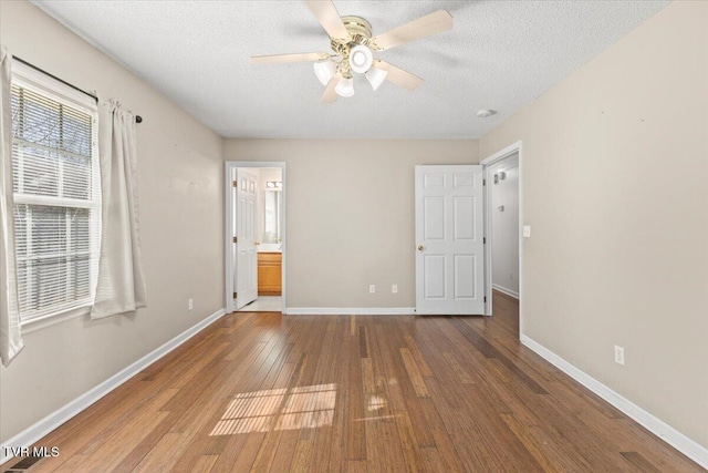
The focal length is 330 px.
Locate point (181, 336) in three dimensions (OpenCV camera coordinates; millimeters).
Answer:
(-1830, 1059, 3488)

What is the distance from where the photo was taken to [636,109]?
6.98 ft

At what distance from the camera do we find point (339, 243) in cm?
468

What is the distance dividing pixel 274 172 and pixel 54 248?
15.3ft

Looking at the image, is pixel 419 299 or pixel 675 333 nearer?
pixel 675 333

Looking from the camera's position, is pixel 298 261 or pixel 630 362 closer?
pixel 630 362

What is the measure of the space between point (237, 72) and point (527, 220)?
3.12 m

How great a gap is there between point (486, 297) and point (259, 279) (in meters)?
3.86

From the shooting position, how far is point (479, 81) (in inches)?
114

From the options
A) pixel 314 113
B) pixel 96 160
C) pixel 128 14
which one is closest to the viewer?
pixel 128 14

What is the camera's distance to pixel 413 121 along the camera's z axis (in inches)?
155

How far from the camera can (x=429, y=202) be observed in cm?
458

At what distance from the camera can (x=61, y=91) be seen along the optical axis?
2064 mm

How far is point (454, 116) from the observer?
3.80m

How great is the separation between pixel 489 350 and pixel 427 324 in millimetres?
1033

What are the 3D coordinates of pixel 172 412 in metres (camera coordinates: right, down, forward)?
(-1.20, 1.16, 2.16)

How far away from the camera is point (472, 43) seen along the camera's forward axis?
2312mm

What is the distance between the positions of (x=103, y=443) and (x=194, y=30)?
8.42ft

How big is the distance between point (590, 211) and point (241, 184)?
4.28 metres

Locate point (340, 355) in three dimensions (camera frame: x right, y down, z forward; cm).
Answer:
(-13, 113, 314)

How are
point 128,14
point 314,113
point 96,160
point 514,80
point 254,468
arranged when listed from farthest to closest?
point 314,113 → point 514,80 → point 96,160 → point 128,14 → point 254,468

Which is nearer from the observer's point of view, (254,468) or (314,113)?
(254,468)

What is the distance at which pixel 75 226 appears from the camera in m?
2.21
